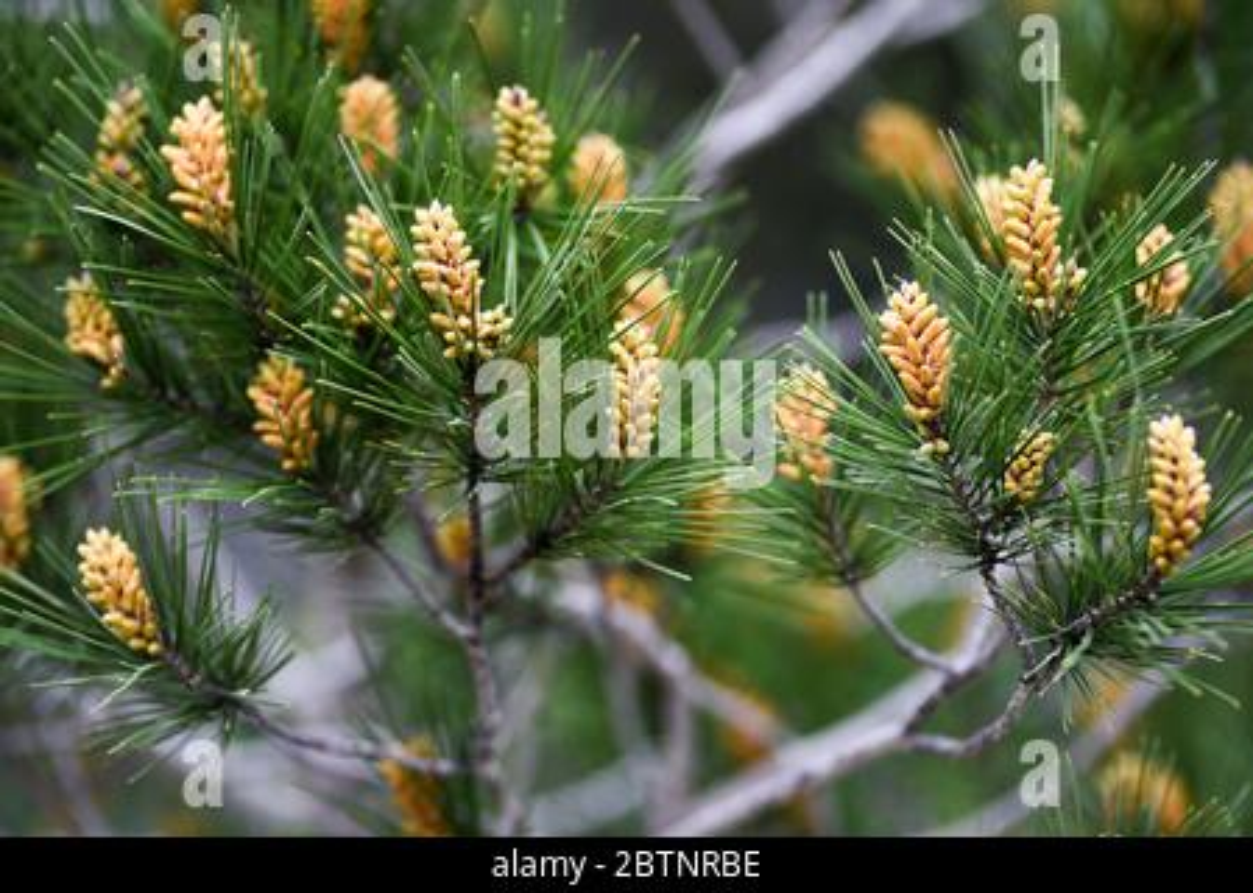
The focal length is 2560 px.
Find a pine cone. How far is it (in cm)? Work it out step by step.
Pixel: (919, 358)
Opposite edges: (905, 283), (939, 453)
Span in pixels = sqrt((939 - 905)^2 + (453 - 283)^2) = 173 px
Real span ≈ 4.3 cm
Distance = focal length * real span / span in pixels = 2560 * 4.3 / 173 = 63.6 cm
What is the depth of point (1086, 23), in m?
0.90
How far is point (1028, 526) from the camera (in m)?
0.63
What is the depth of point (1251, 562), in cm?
62.2
